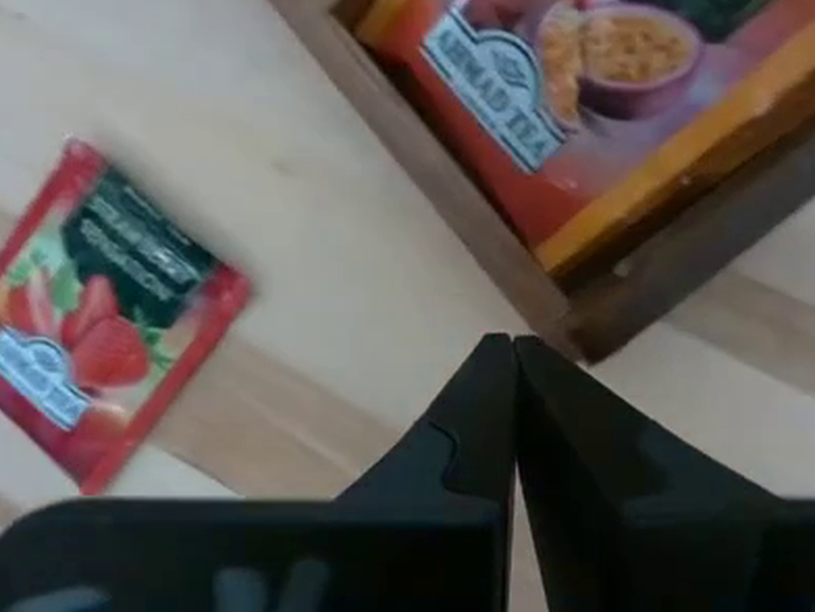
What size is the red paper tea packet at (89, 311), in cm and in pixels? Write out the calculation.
Real size ≈ 6.8 cm
Edges: (10, 414), (163, 216)
Size in pixels = sqrt((163 - 10)^2 + (414 - 216)^2) = 250 px
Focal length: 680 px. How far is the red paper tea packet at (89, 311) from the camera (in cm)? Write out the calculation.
Distance = focal length * real size / size in pixels = 680 * 6.8 / 250 = 18.5 cm
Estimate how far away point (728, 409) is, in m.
0.160
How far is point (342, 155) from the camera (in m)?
0.173
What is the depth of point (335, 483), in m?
0.173
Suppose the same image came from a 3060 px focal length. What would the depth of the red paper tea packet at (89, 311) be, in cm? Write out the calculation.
Distance = focal length * real size / size in pixels = 3060 * 6.8 / 250 = 83.2 cm
